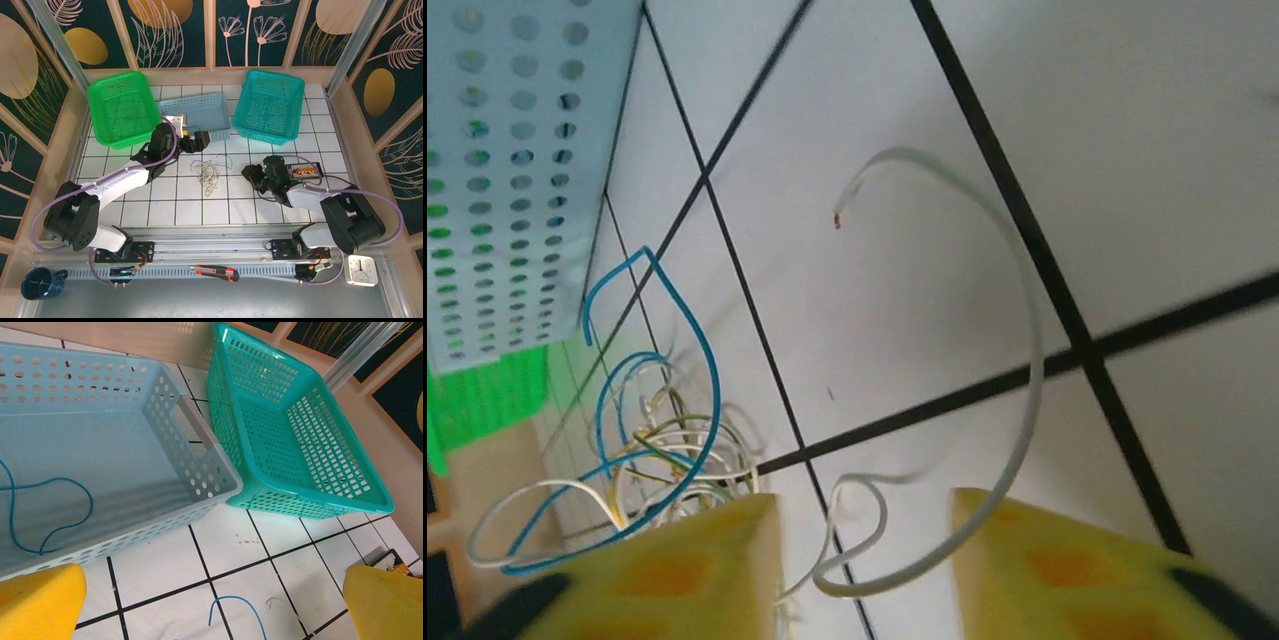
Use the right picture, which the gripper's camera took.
(1) Find the distance between pixel (698,551) and pixel (1125,351). Answer in inches.
Solution: 2.8
(2) Find the distance between pixel (462,342) and pixel (1201,354). Answer in inches.
Solution: 14.2
(3) Find the distance between pixel (478,491) and pixel (1242,195). Answer in inches.
Solution: 32.2
(4) Is pixel (698,551) out past 4.6 inches from the camera?
Solution: no
(5) Compute the depth of pixel (1242,195) in camera coordinates. Answer in inches.
Solution: 2.7
